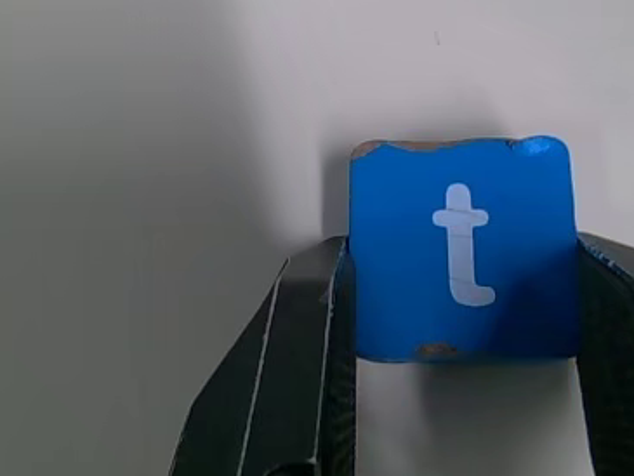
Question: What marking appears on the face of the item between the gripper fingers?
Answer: A white lowercase letter "t"

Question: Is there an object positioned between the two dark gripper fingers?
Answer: Yes, an object is positioned between the two gripper fingers.

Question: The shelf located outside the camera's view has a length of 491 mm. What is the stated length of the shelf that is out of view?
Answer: The stated length of the shelf is 491 mm.

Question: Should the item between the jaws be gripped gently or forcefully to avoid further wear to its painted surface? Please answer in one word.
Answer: Gently

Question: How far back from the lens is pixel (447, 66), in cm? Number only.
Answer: 11.3

